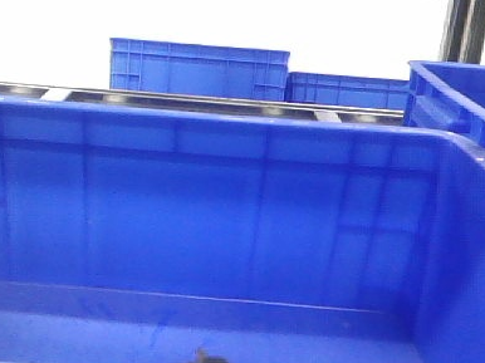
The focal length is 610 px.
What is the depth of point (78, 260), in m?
0.51
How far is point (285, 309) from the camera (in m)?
0.51
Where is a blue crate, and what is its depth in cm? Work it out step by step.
Position in the image: (151, 65)
Endpoints: (110, 63), (286, 76)
Span in the image = sqrt((286 - 110)**2 + (76 - 63)**2) = 176 px
Real span ~ 39.5 cm
Distance = focal length * real span / span in the image = 610 * 39.5 / 176 = 136.9 cm
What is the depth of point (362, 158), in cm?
45.9
